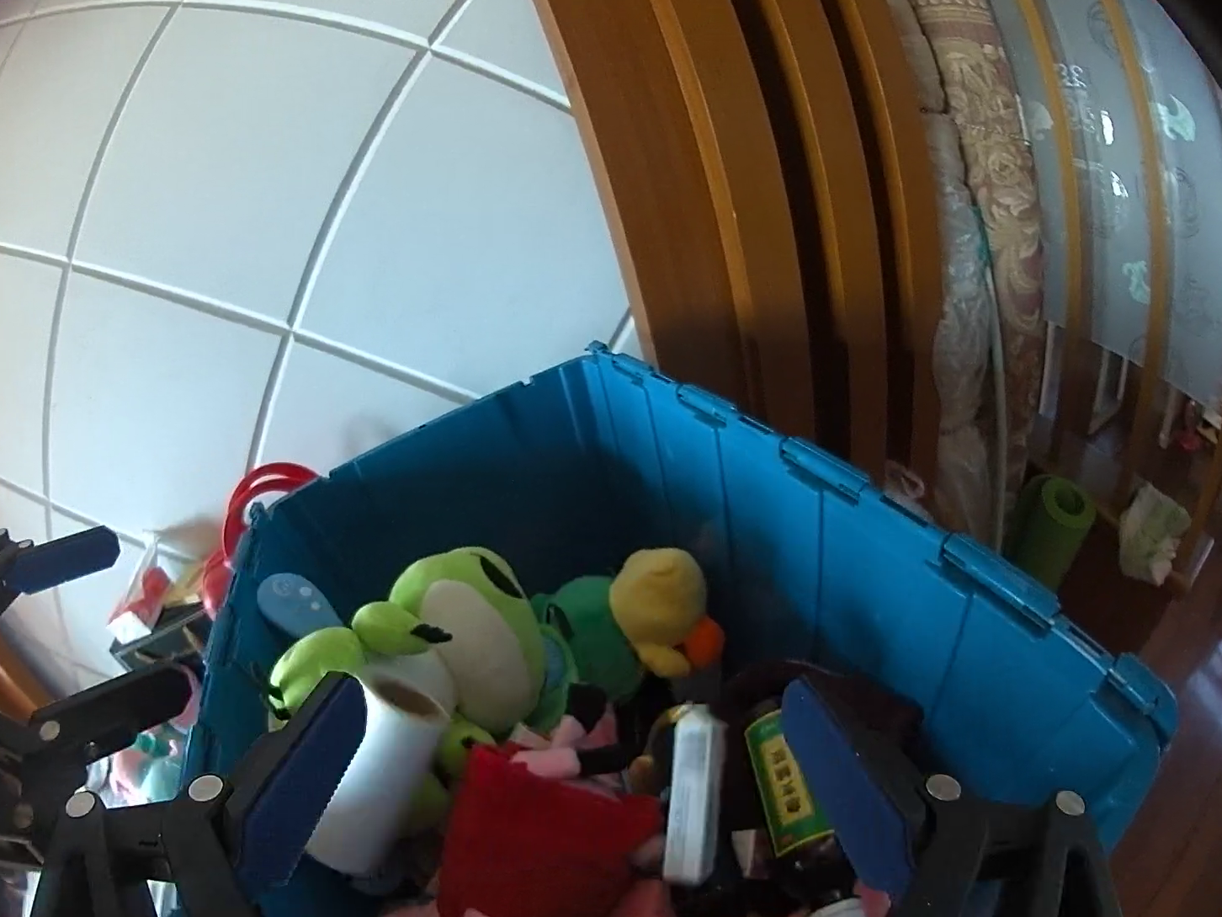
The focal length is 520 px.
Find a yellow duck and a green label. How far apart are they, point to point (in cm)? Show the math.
Yellow duck: pixel (657, 595), depth: about 40.4 cm
Green label: pixel (797, 823), depth: about 20.6 cm
Difference across the image: about 10.0 cm
Depth difference = 40.4 - 20.6 = 19.8 cm
Distance = sqrt(difference across the image^2 + depth difference^2) = sqrt(10.0^2 + 19.8^2) = 22.2 cm
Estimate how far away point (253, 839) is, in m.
0.061
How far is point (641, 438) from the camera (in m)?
0.475
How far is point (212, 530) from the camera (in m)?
0.688
